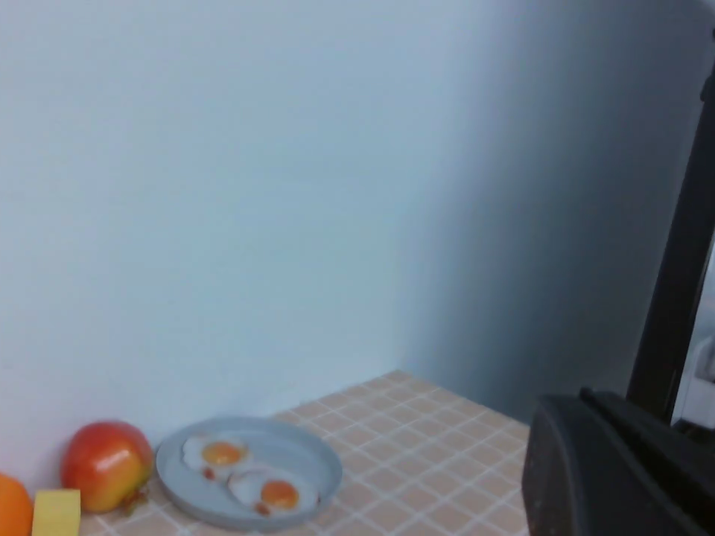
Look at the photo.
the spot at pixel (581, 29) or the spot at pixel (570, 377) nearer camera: the spot at pixel (581, 29)
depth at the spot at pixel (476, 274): 114.4 cm
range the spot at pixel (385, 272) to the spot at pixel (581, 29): 59.5 cm
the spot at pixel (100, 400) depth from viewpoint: 62.3 cm
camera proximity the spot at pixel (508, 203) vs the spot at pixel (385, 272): the spot at pixel (385, 272)
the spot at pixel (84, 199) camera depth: 56.0 cm
